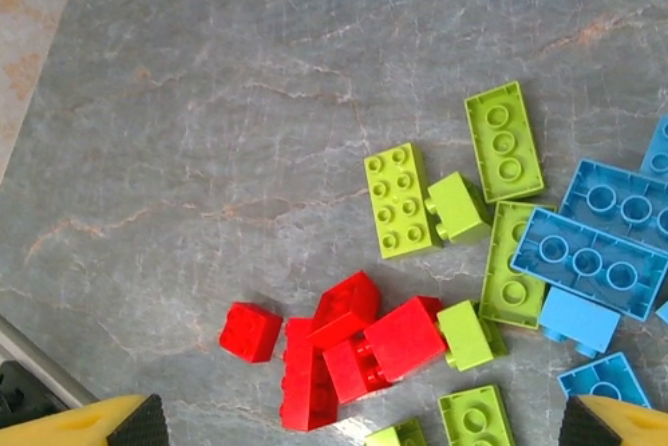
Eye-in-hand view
Judging by the camera view, is the studs-up brick near [249, 336] within 20 inches of the gripper's fingertips, straight-line?
=> yes
Do the gripper's fingertips sit within 20 inches of the lime brick near [505, 149], measured in a straight line?
=> yes
